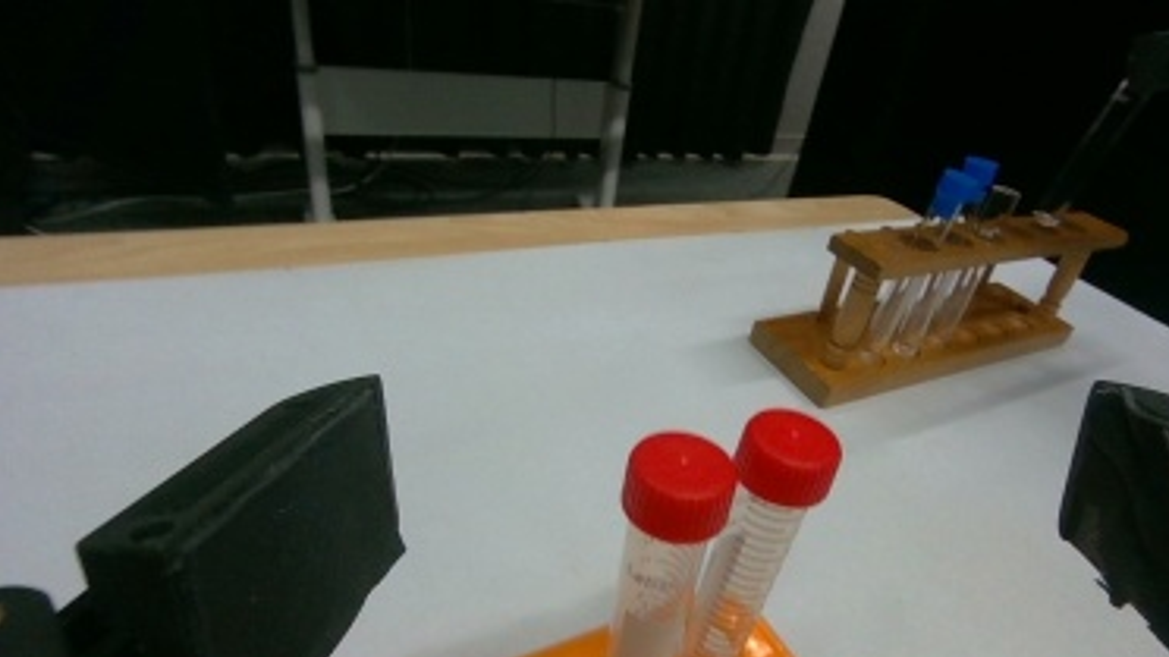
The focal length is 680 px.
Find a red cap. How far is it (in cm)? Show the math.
Pixel: (680, 488)
Edges: (625, 474), (729, 500)
Size in pixels = √((729 - 625)² + (500 - 474)²) = 107 px
Real size ≈ 1.9 cm
Distance from the camera = focal length × real size / size in pixels = 680 × 1.9 / 107 = 12.1 cm
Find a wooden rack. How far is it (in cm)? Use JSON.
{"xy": [812, 344], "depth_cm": 38.4}
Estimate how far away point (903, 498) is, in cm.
31.5
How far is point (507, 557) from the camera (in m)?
0.247
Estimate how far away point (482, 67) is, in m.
1.894
